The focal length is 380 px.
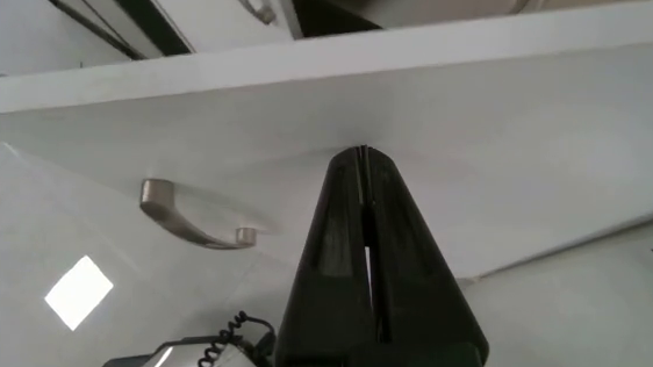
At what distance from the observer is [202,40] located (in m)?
0.607

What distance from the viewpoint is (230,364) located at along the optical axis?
753mm

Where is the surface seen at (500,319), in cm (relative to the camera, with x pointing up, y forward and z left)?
(-33.5, 92.1, -42.6)

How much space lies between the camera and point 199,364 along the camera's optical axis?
0.755 metres

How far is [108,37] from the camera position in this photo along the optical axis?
124.0 centimetres

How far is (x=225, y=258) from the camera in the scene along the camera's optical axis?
104.2 cm

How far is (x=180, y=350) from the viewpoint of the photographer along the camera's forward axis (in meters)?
0.778

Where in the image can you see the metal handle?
(176, 220)

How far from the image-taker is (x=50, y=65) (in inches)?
53.86

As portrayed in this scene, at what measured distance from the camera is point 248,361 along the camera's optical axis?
751mm

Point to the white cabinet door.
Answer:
[522,100]
